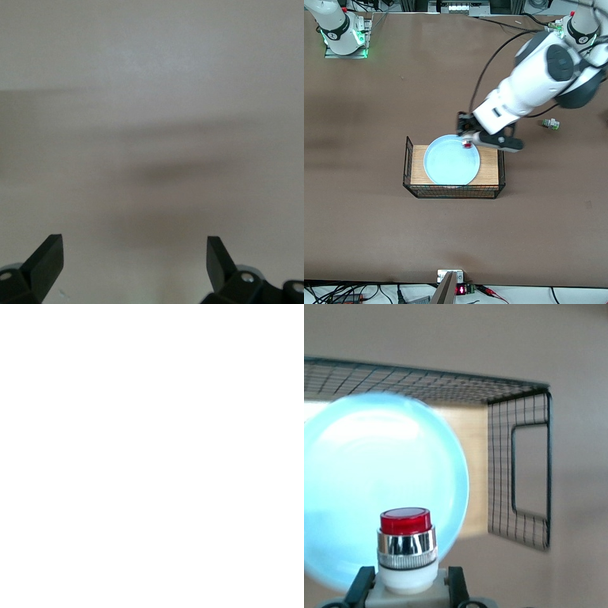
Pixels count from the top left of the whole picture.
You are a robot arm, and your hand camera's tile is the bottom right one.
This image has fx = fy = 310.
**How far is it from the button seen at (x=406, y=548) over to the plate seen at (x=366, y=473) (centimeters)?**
18.1 cm

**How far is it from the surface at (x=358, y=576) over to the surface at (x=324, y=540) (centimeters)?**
15.0 cm

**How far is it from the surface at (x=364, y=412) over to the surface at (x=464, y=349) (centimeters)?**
26.7 cm

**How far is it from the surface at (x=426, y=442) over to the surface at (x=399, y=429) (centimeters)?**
3.3 cm

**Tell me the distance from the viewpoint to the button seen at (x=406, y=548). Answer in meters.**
0.130 m

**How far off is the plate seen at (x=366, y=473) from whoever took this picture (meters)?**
0.297 m

